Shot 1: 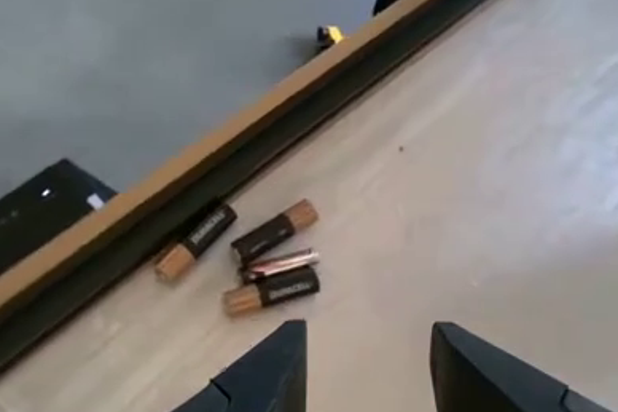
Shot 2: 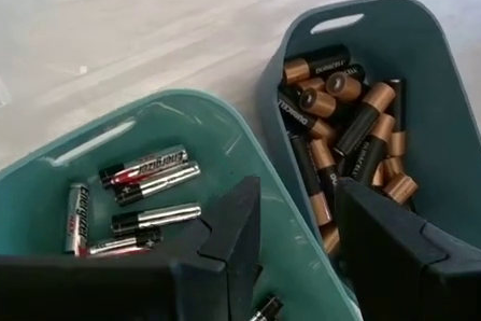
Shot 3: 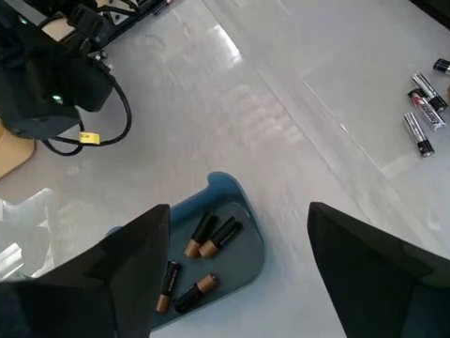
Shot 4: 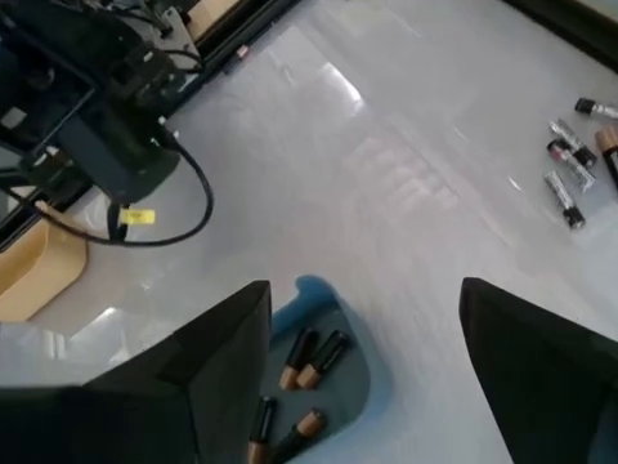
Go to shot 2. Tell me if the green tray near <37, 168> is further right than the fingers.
nope
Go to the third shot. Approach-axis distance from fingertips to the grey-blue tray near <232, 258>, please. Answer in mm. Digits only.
155
